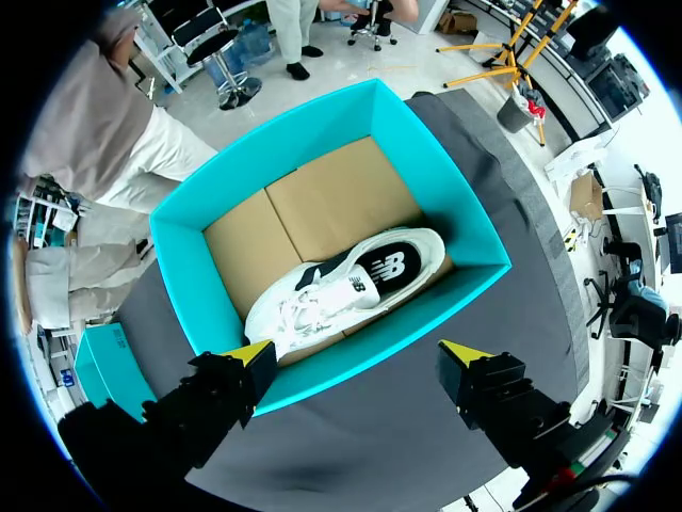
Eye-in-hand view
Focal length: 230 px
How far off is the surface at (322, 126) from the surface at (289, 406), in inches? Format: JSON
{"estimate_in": 18.3}
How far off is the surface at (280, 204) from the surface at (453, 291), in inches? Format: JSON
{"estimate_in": 11.5}
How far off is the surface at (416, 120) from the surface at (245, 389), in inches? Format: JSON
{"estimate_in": 11.6}
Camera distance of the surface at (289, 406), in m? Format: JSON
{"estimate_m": 0.329}
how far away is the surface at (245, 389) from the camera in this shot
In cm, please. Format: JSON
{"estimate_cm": 6.6}
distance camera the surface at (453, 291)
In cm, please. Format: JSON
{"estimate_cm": 25.7}
